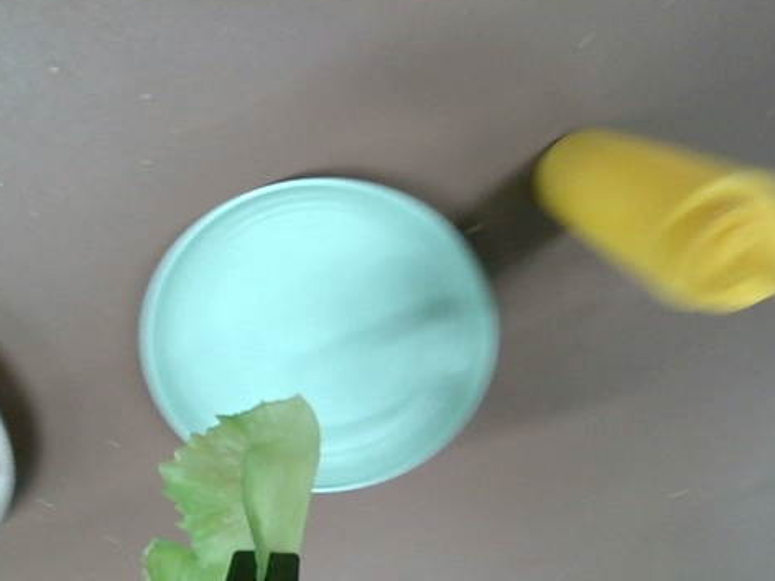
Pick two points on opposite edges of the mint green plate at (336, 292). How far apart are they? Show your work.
Real span: about 20.0 cm
Opposite edges: (161, 263), (484, 390)
Span in the image = sqrt((484 - 161)^2 + (390 - 263)^2) = 347 px
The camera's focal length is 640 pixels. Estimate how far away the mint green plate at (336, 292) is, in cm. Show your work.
Depth = focal length * real span / span in the image = 640 * 20.0 / 347 = 36.9 cm
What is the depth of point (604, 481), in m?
0.444
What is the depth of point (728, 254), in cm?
21.0
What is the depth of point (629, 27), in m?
0.313
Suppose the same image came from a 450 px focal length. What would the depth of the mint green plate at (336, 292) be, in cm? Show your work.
Depth = focal length * real span / span in the image = 450 * 20.0 / 347 = 25.9 cm
